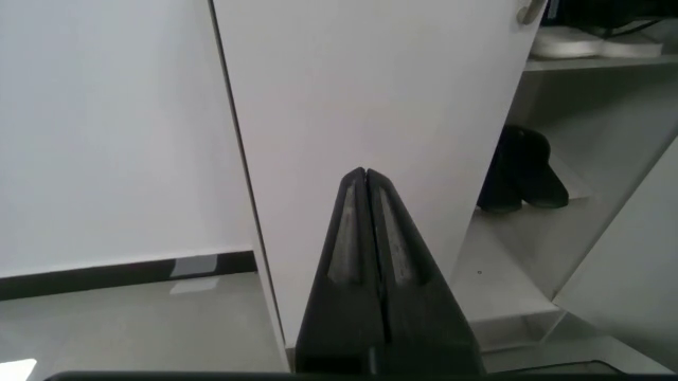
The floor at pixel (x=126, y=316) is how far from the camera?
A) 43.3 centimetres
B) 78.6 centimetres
B) 78.6 centimetres

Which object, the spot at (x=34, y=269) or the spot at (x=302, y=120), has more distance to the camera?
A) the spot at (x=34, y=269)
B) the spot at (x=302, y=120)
A) the spot at (x=34, y=269)

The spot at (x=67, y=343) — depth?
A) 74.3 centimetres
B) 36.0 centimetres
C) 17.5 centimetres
A) 74.3 centimetres

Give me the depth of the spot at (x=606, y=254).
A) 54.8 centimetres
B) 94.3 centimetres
A) 54.8 centimetres

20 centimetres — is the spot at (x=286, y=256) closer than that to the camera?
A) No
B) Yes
A) No

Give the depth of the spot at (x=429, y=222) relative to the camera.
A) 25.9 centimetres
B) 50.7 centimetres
B) 50.7 centimetres

